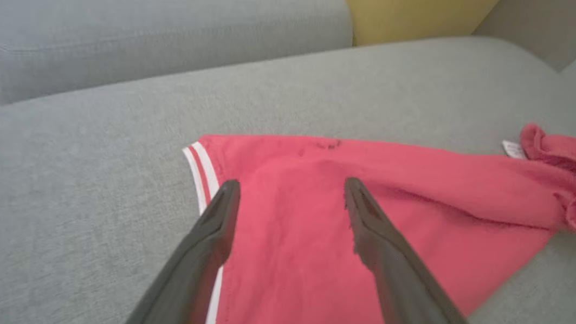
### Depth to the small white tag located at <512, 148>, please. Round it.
Roughly 27 centimeters.

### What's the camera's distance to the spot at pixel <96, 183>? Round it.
Somewhere near 18 centimeters.

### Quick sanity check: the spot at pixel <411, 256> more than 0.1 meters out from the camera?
Nope

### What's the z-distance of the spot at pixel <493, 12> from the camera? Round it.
Roughly 57 centimeters from the viewpoint.

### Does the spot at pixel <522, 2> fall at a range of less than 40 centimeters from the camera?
Nope

